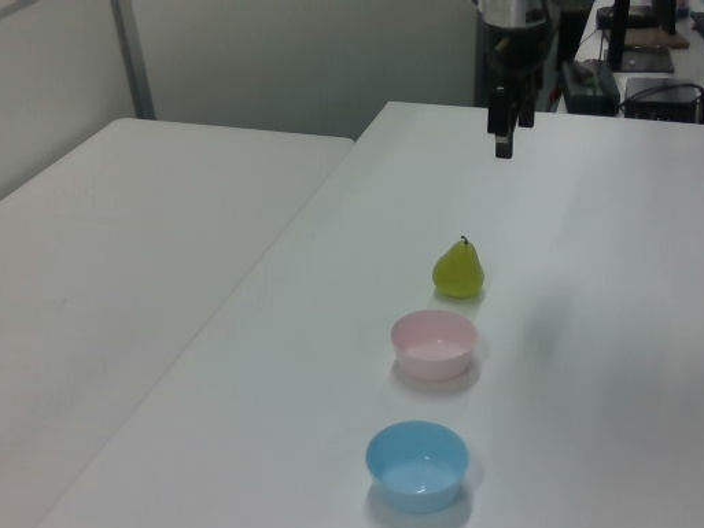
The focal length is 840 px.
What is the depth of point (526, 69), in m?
1.03
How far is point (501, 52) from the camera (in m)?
1.03
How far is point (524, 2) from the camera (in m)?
0.97
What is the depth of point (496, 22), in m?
1.00
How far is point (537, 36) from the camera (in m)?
1.01
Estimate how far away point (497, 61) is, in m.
1.04
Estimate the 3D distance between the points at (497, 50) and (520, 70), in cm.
3.8
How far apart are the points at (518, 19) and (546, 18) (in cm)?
3.7
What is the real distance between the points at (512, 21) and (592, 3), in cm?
13.2
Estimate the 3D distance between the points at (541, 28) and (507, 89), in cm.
8.4
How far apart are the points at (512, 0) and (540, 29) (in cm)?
6.4
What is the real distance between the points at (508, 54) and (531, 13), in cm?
5.7
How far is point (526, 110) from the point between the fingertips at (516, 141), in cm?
5.0
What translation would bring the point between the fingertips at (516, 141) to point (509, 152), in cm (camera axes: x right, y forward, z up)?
-1.8, -4.2, -2.4
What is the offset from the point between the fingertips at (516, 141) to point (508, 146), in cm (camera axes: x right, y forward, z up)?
-2.1, -5.0, -1.6
